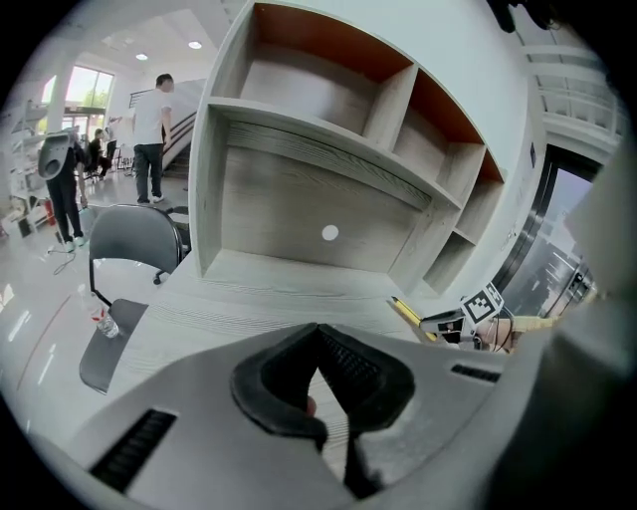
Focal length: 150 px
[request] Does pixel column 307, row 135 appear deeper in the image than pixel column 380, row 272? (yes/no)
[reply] No
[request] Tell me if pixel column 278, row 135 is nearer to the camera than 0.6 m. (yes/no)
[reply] Yes
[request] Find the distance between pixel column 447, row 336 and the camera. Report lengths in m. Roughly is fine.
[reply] 0.27 m
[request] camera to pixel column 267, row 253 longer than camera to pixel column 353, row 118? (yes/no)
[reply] Yes
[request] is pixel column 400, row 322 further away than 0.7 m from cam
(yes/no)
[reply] No
